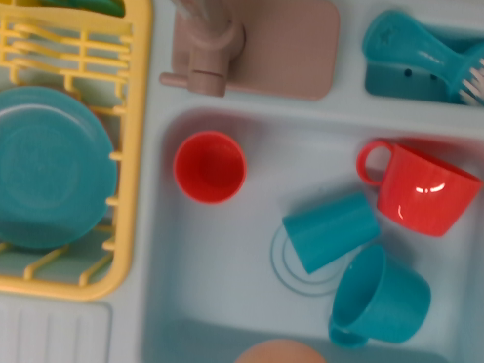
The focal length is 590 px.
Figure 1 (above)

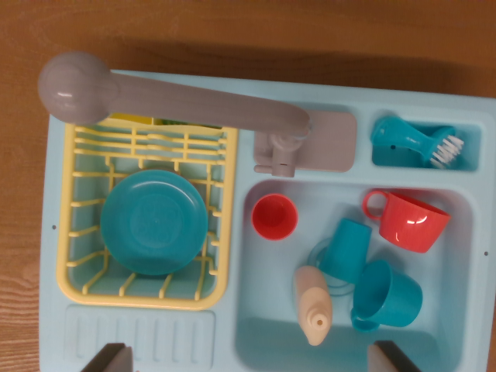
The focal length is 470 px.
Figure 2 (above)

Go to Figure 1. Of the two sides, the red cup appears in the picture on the right.
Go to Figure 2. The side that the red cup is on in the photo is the right.
